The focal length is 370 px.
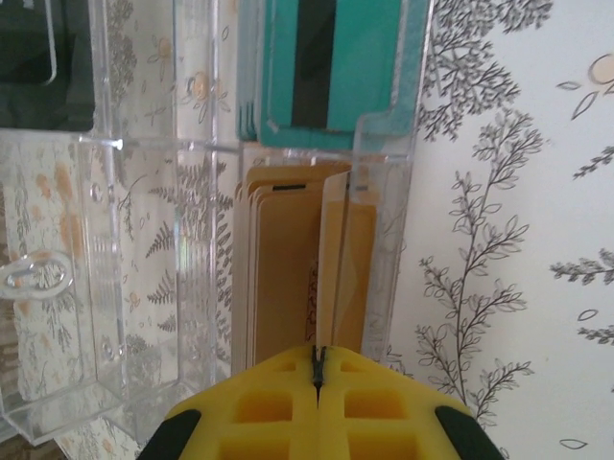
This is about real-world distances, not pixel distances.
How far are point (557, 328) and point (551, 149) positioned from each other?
0.178 feet

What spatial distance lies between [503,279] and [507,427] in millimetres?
53

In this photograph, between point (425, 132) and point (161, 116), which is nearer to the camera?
point (425, 132)

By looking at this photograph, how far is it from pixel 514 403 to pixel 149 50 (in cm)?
23.7

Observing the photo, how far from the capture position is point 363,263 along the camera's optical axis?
122 millimetres

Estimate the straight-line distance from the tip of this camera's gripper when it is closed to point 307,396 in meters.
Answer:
0.03

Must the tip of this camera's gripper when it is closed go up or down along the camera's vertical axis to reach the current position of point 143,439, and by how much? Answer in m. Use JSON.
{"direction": "down", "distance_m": 0.129}

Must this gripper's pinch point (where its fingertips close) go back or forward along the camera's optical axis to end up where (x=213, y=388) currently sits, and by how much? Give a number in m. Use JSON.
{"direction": "back", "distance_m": 0.023}

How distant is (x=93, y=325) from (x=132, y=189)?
143 millimetres

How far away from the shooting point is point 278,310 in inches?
4.31

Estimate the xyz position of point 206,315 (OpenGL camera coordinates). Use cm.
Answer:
(-5.9, -4.9, -21.4)

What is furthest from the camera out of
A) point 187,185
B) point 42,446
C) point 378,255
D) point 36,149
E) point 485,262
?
point 42,446

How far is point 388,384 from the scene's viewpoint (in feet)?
0.23

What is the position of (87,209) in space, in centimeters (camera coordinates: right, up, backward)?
(-16.7, 1.6, -27.8)

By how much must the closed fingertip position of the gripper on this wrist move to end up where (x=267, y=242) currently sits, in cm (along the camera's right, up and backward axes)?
(-1.4, 3.1, -0.9)

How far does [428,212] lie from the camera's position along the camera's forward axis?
13.0 centimetres

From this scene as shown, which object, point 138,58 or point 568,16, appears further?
point 138,58

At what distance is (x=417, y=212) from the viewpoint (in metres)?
0.13

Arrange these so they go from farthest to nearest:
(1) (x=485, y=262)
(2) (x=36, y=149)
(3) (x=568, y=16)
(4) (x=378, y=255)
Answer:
(2) (x=36, y=149) → (4) (x=378, y=255) → (1) (x=485, y=262) → (3) (x=568, y=16)

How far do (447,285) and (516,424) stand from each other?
0.05 metres

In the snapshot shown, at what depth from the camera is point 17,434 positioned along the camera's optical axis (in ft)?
1.60

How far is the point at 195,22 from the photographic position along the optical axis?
18.1 centimetres

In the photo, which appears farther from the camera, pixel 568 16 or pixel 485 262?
pixel 485 262

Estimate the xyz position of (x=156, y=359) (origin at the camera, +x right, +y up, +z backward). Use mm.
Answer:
(-106, -89, -256)

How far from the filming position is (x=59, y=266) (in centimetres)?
32.9

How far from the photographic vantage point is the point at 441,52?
11.9cm

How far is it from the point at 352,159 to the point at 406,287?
55 millimetres
